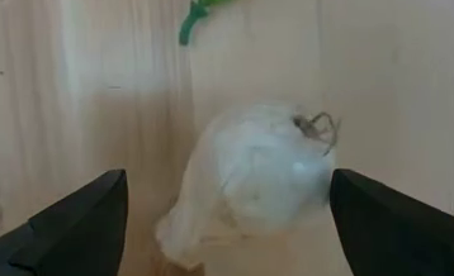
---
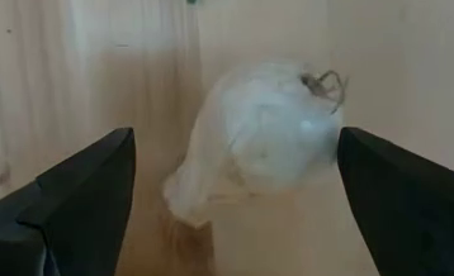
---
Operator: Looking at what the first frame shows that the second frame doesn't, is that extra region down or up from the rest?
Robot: up
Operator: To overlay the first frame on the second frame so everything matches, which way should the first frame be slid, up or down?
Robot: up
